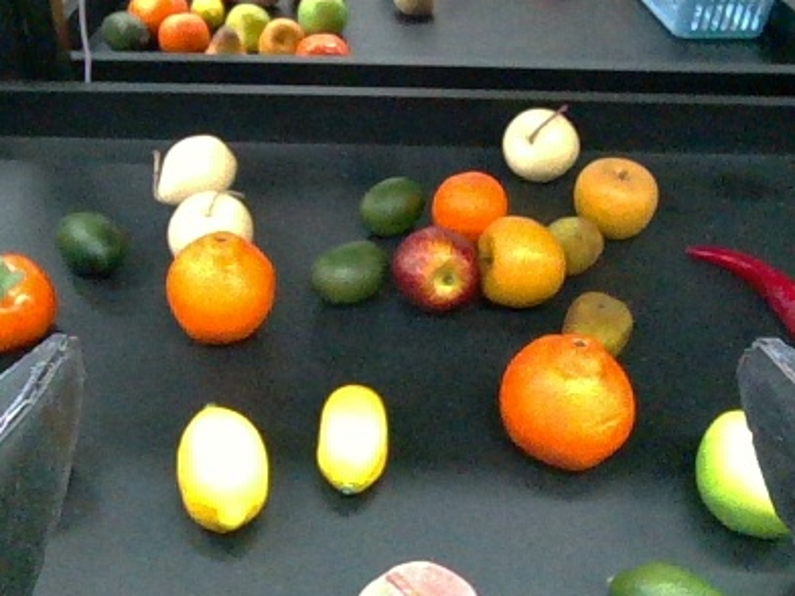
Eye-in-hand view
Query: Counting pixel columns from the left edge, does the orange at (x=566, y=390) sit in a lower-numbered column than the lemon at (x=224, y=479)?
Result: No.
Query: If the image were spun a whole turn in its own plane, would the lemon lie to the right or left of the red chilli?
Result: Left.
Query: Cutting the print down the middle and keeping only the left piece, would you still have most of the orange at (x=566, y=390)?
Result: No.
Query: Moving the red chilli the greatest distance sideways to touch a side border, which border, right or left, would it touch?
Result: Left.
